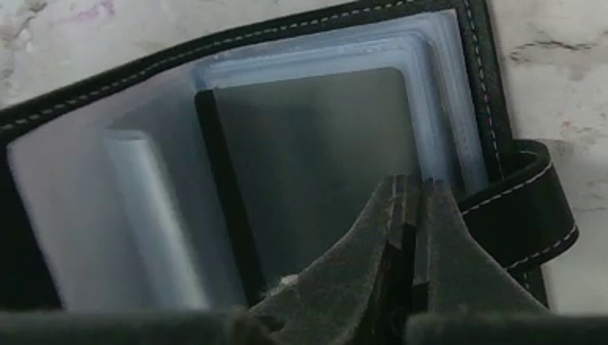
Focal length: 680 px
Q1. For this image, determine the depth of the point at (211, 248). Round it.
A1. 19 cm.

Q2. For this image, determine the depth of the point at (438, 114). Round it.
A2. 16 cm.

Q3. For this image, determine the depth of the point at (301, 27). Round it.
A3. 18 cm.

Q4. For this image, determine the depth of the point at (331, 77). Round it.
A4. 17 cm.

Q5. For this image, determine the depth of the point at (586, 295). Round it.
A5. 17 cm.

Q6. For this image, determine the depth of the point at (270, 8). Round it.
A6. 18 cm.

